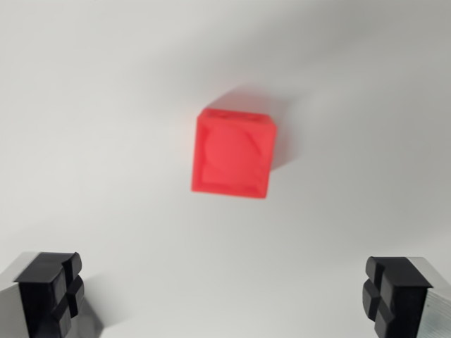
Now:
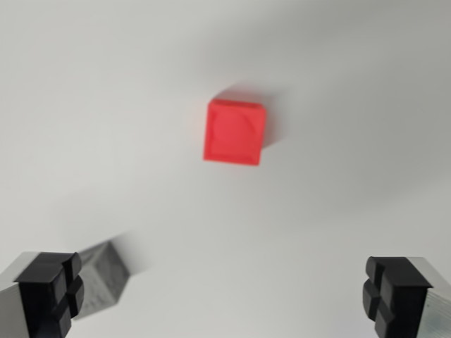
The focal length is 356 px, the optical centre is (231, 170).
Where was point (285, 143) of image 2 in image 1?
[298, 164]
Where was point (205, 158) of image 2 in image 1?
[195, 188]
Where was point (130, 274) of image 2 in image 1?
[104, 326]
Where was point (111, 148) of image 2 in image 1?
[75, 171]
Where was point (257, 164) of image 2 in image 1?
[264, 197]
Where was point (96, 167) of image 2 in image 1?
[56, 195]
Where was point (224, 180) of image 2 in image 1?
[220, 211]
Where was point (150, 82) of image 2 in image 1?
[123, 86]
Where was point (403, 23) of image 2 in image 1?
out of view
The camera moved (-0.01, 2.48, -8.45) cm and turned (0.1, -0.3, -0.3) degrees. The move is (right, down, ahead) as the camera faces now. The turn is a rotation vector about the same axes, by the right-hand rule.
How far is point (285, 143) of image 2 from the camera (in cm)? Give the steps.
Match in image 1: (298, 164)
Lens distortion: small
Without the rotation = (298, 164) rotated by (-0.1, 0.3, 0.3) degrees = (300, 165)
Shift in y = 165 − 143 = 22 px
Pixels from centre = 165 − 170 = -5 px
Depth = (focal length × move down − pixels from centre × move ahead) / shift = (356 × 2.48 − (-5) × (-8.45)) / 22 = (882.88 − 42.25) / 22 = 840.63 / 22 = 38.2 cm
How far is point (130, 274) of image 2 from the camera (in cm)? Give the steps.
Match in image 1: (104, 326)
Lens distortion: small
Without the rotation = (104, 326) rotated by (-0.1, 0.3, 0.3) degrees = (105, 326)
Shift in y = 326 − 274 = 52 px
Pixels from centre = 326 − 170 = 156 px
Depth = (focal length × move down − pixels from centre × move ahead) / shift = (356 × 2.48 − 156 × (-8.45)) / 52 = (882.88 − (-1318.2)) / 52 = 2201.08 / 52 = 42.3 cm
